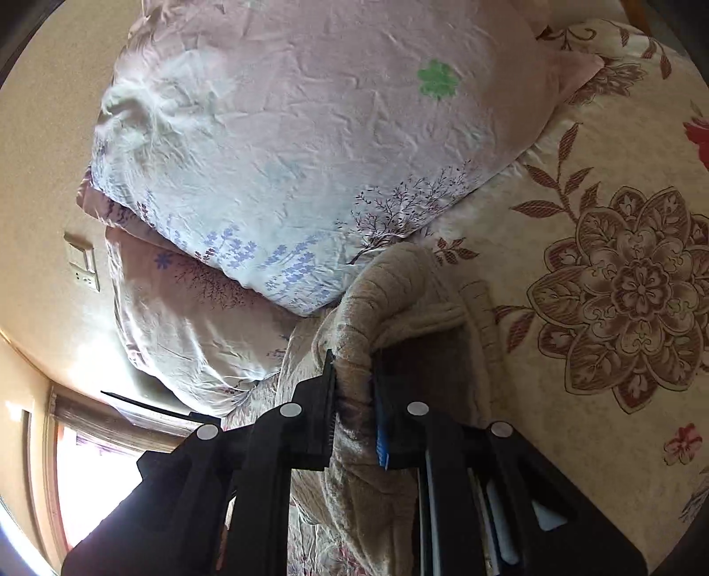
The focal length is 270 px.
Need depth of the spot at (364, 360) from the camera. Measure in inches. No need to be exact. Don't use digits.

four inches

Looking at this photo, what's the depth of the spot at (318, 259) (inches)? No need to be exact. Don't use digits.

nine inches

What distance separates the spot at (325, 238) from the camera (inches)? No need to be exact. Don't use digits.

eight inches

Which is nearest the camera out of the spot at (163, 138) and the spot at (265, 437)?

the spot at (265, 437)

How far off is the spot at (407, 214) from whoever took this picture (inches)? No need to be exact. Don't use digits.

eight inches

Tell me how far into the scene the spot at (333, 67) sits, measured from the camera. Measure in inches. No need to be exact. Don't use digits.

four inches

